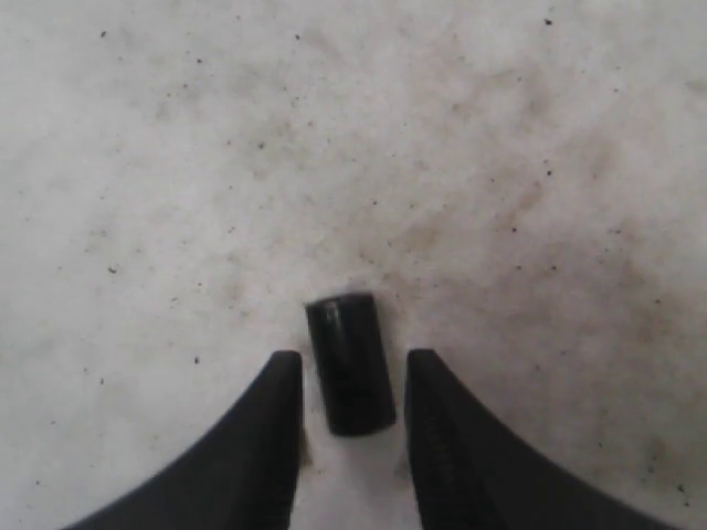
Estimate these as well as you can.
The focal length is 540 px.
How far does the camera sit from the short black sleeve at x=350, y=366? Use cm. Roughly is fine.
13
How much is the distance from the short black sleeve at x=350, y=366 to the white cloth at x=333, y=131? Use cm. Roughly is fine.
6
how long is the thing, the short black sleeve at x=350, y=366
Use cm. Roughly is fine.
3
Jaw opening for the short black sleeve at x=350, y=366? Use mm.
18
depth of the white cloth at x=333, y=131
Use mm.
144
